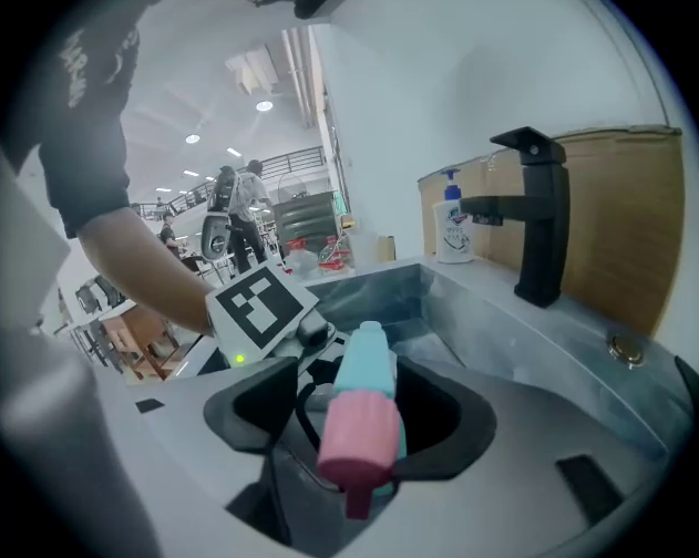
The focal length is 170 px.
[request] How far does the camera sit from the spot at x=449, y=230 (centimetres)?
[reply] 26.2
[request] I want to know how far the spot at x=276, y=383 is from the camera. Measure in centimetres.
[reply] 6.7
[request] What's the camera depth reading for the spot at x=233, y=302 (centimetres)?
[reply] 10.7
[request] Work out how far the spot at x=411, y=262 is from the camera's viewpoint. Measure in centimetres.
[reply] 33.4
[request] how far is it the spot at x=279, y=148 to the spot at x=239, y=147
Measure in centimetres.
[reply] 141.8
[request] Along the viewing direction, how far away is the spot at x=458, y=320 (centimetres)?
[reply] 23.2
